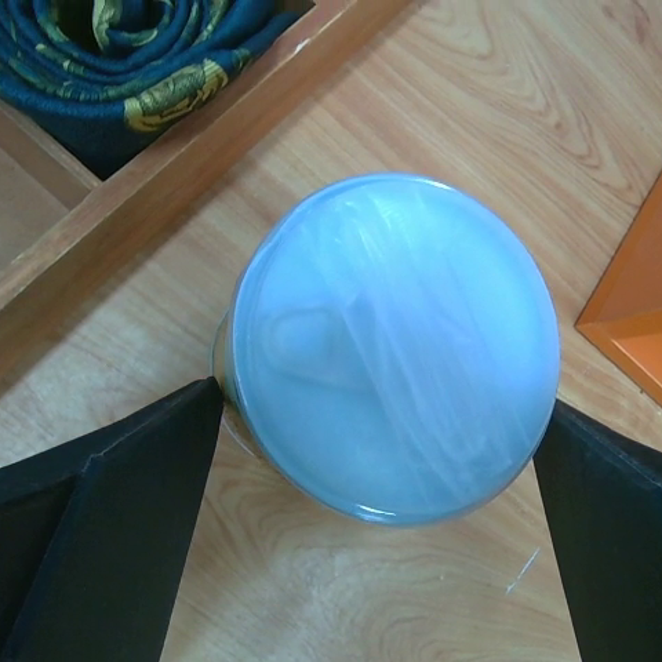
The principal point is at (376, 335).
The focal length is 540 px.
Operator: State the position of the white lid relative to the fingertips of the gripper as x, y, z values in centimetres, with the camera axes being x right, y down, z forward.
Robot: (0.4, -1.6, -4.2)
